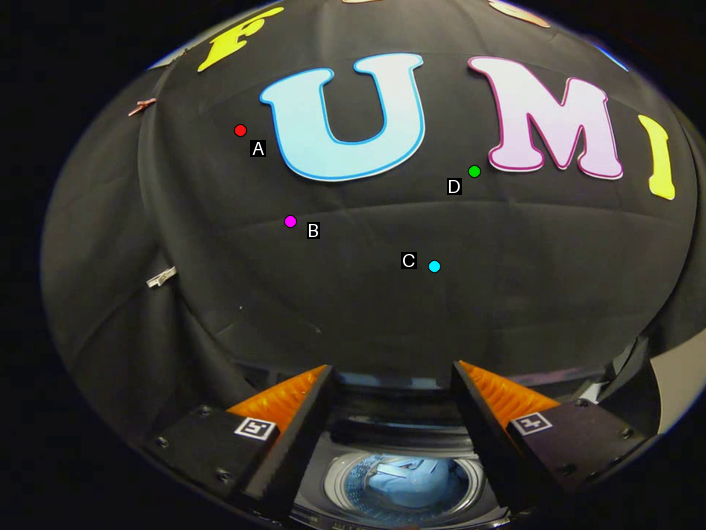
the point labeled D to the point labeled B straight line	40.0 cm
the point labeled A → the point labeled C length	60.0 cm
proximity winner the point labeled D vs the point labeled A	the point labeled D
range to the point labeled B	51.0 cm
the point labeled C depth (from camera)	47.2 cm
